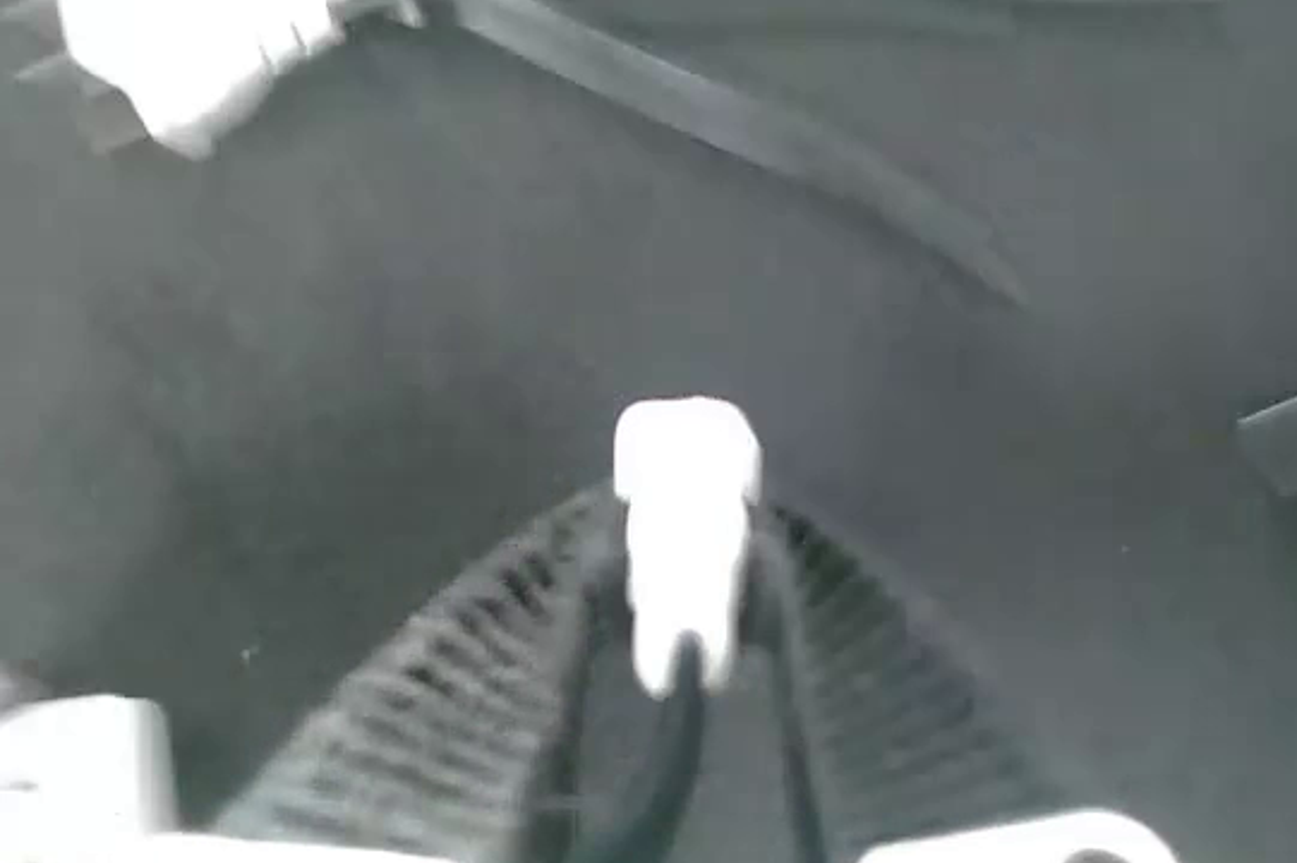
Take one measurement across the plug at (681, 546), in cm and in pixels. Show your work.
Actual size ≈ 1.4 cm
Opposite edges: (624, 546), (749, 546)
Apparent size = 749 − 624 = 125 px
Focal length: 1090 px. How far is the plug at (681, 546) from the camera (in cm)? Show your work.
Depth = focal length × actual size / apparent size = 1090 × 1.4 / 125 = 12.2 cm
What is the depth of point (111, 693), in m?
0.194
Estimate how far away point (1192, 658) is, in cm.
19.5
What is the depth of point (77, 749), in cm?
17.2
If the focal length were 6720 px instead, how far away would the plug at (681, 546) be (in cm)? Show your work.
Depth = focal length × actual size / apparent size = 6720 × 1.4 / 125 = 75.3 cm
